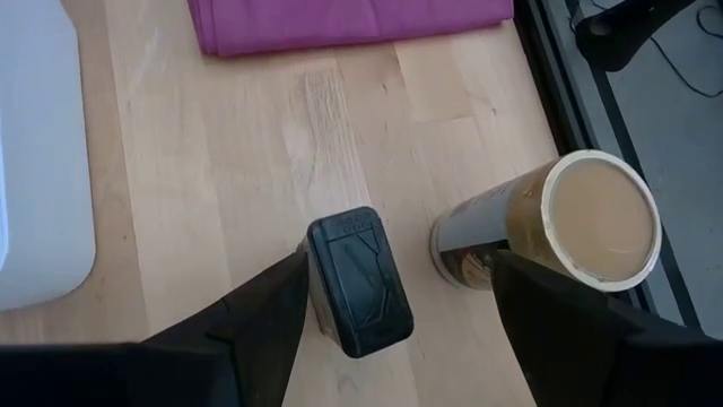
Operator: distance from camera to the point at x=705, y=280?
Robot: I'd estimate 1.360 meters.
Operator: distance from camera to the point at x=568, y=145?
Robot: I'd estimate 0.280 meters.
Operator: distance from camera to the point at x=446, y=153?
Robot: I'd estimate 0.262 meters.
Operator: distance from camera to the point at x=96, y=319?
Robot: I'd estimate 0.193 meters.
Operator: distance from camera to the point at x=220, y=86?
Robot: I'd estimate 0.236 meters.
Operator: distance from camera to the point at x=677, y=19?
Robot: I'd estimate 1.672 meters.
